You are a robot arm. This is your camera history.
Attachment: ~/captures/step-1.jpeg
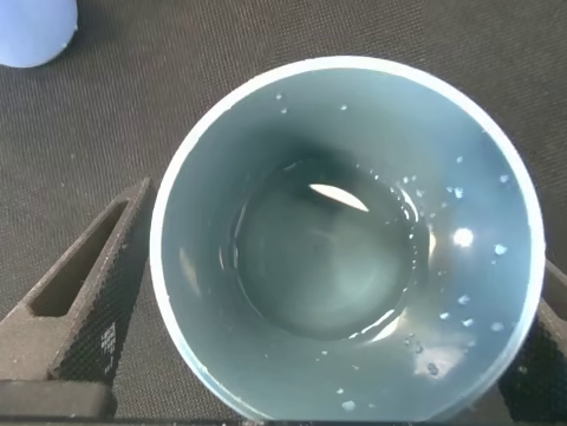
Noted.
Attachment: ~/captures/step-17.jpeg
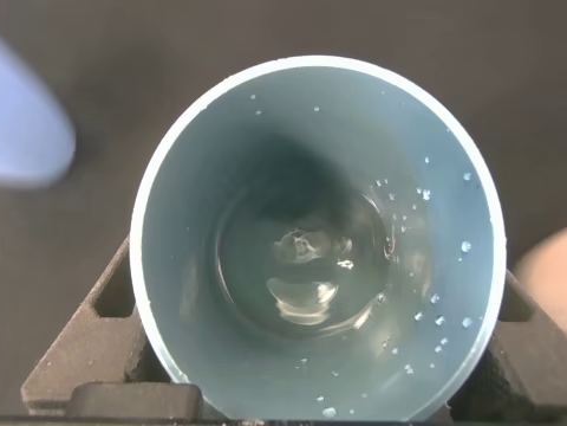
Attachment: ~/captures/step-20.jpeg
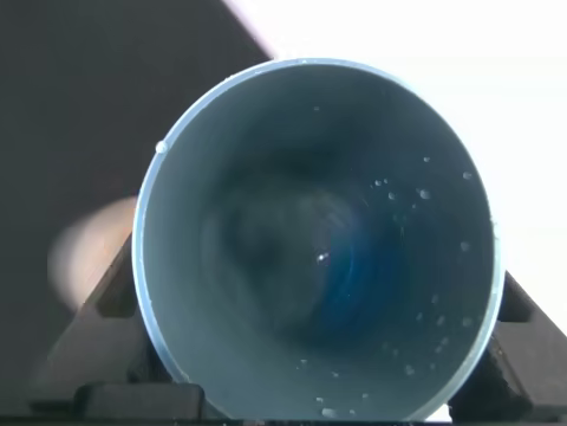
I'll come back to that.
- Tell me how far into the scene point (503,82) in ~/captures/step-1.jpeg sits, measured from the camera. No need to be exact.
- 18 cm
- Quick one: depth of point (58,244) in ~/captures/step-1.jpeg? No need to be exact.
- 18 cm
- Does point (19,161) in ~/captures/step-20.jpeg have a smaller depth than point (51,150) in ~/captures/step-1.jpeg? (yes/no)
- no
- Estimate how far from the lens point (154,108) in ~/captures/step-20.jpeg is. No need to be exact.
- 32 cm
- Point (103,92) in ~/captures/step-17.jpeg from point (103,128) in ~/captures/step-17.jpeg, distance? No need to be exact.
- 3 cm
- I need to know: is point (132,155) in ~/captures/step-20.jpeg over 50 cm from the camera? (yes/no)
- no
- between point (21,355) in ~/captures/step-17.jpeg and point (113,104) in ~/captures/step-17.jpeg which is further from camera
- point (113,104) in ~/captures/step-17.jpeg
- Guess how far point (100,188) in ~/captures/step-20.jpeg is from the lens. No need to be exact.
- 29 cm
